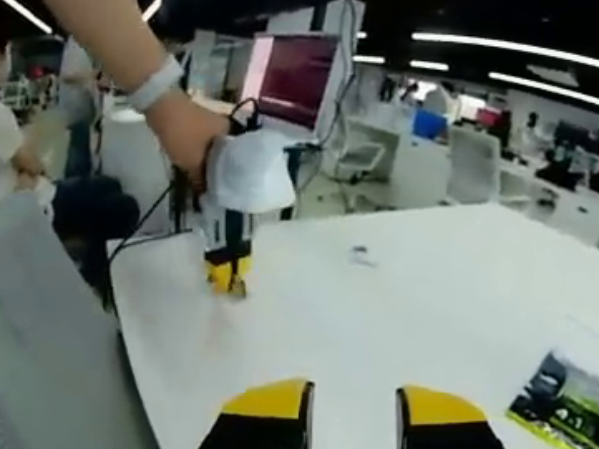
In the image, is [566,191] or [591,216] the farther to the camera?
[566,191]

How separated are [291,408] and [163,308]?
0.313 metres

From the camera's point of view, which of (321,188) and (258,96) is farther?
(321,188)

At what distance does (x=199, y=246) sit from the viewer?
0.511 meters

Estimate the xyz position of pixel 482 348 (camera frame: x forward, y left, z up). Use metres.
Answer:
(0.353, -0.210, -0.148)

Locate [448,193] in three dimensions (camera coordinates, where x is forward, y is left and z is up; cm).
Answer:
(210.3, -95.2, 20.4)

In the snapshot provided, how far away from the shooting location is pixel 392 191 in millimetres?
2979

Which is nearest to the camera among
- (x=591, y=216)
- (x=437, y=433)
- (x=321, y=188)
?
(x=437, y=433)

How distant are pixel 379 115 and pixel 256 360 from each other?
132.48 inches

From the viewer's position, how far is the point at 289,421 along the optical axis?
82mm

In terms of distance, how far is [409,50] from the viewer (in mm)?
4942

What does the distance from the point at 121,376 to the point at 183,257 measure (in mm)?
227

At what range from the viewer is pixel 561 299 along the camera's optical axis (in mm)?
479

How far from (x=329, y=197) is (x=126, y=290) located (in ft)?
9.238

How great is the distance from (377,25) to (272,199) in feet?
18.634

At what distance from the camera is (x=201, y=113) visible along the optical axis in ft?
1.030

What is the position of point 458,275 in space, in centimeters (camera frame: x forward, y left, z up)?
(52.7, -25.8, -8.5)

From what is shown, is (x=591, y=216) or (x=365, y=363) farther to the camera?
(x=591, y=216)

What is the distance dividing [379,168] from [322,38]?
255.3 centimetres

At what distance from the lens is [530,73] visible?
4395mm

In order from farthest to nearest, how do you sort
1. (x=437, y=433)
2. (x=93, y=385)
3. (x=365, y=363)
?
(x=365, y=363)
(x=93, y=385)
(x=437, y=433)

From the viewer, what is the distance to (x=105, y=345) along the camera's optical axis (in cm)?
27.9

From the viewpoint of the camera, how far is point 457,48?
15.248 feet
